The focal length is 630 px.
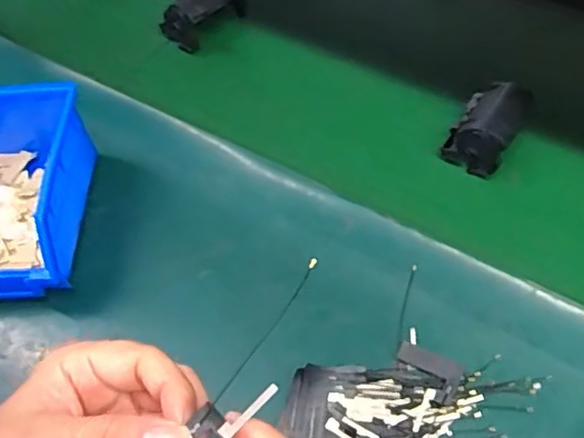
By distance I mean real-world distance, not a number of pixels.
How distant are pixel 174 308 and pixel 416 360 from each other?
0.568 ft

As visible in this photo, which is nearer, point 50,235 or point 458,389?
point 458,389

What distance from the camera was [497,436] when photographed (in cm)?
37.1

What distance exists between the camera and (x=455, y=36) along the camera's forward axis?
61.2 cm

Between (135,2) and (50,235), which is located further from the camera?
(135,2)

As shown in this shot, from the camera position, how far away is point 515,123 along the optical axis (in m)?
0.479

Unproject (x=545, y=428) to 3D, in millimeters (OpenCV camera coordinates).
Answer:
(153, 126, 371)

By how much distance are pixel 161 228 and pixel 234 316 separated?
9.1cm

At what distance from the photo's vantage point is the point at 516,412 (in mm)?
377

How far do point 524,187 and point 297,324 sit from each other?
203 mm

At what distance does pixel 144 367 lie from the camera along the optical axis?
26.0cm

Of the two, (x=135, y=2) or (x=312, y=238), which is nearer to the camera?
(x=312, y=238)

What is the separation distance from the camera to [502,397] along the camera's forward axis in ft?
1.257

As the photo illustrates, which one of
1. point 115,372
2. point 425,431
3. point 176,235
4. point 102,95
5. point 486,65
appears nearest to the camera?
point 115,372

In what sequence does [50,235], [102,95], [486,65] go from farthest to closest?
[486,65], [102,95], [50,235]

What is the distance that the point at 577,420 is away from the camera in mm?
371

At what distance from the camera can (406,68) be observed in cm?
62.6

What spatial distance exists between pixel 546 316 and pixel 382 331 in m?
0.108

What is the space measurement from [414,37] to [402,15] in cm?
2.6

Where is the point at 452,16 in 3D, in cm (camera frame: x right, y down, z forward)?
(15.7, -19.9, 61.5)

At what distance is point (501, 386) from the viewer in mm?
387

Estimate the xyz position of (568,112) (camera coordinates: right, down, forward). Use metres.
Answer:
(0.262, -0.101, 0.585)

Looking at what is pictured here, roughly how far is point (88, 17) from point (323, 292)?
38.5 cm
